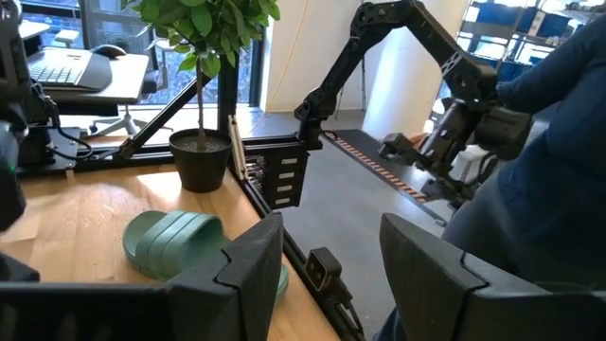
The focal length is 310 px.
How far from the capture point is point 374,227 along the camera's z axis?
6.506 feet

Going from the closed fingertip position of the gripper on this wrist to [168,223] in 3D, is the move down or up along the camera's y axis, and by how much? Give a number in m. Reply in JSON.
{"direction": "down", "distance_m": 0.053}

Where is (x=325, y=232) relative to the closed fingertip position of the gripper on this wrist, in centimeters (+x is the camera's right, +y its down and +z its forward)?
(10.8, 34.0, 175.6)

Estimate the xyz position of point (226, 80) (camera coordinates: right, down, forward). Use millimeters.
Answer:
(-168, -199, 652)

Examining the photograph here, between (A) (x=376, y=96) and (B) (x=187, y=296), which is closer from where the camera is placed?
(B) (x=187, y=296)

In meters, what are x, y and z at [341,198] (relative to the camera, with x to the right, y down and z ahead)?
(0.260, 0.183, 2.252)

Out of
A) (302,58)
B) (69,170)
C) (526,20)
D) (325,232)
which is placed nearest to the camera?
(69,170)

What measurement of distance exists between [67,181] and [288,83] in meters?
2.827

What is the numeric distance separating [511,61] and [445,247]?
3.240 m

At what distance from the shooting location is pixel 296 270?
0.475 metres

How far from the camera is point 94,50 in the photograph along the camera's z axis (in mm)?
1152

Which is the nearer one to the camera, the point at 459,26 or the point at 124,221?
the point at 124,221

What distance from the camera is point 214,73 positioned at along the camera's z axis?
476mm

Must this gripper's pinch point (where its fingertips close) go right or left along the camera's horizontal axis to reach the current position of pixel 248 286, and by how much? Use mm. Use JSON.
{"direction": "left", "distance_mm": 21}

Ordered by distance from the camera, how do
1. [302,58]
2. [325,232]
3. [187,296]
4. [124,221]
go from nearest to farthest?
[187,296]
[124,221]
[325,232]
[302,58]

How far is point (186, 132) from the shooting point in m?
0.616

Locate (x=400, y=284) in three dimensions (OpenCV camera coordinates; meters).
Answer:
(0.028, 0.033, 0.090)

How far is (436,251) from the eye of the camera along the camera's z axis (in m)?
0.074

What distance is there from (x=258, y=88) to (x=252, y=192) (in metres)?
2.776

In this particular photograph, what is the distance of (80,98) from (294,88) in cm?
263.1

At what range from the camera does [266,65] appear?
3.053 meters

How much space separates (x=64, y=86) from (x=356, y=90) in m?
3.273

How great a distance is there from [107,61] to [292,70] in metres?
2.254

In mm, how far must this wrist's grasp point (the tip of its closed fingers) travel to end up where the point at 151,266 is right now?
381

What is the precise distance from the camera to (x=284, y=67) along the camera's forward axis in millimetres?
3111

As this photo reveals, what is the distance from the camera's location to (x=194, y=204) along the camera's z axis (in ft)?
1.907
